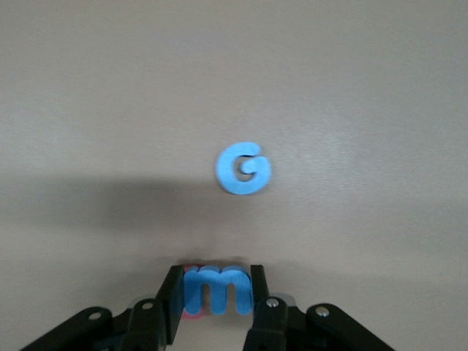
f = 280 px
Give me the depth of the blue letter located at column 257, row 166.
Approx. 17.0 centimeters
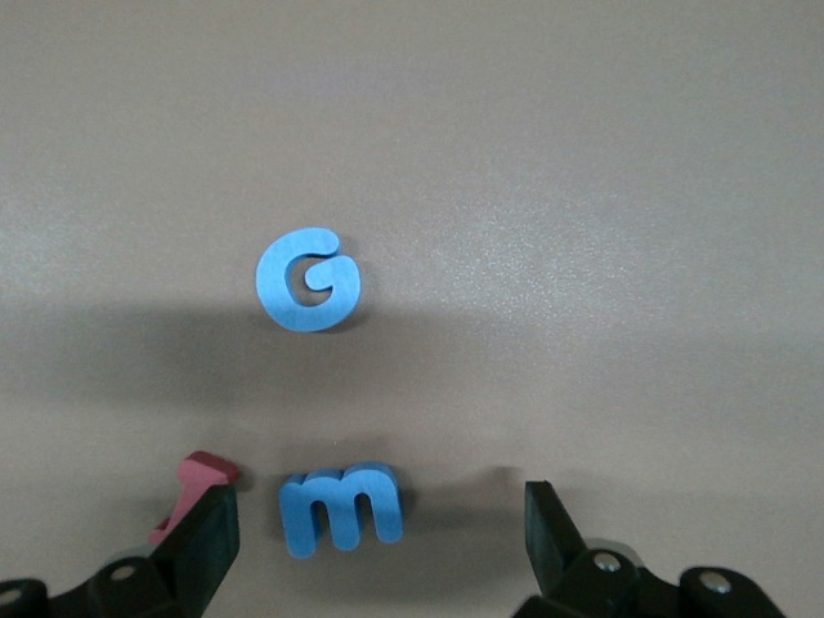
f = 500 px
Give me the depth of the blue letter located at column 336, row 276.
Approx. 15.2 centimeters
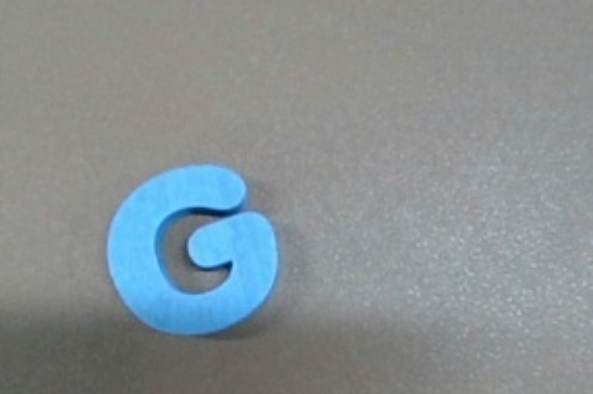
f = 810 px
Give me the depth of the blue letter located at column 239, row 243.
Approx. 15.0 centimeters
